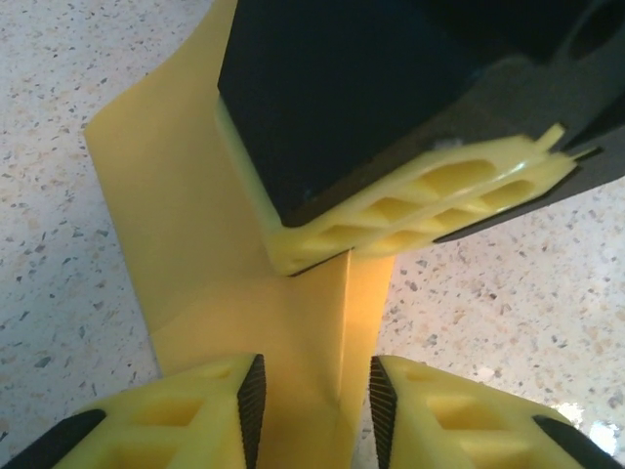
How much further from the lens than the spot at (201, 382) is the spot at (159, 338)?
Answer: roughly 4 cm
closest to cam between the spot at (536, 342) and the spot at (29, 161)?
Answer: the spot at (536, 342)
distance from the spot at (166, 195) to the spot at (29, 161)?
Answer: roughly 6 cm
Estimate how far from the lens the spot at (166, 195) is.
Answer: roughly 14 cm
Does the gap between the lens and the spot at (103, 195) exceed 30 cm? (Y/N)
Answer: N
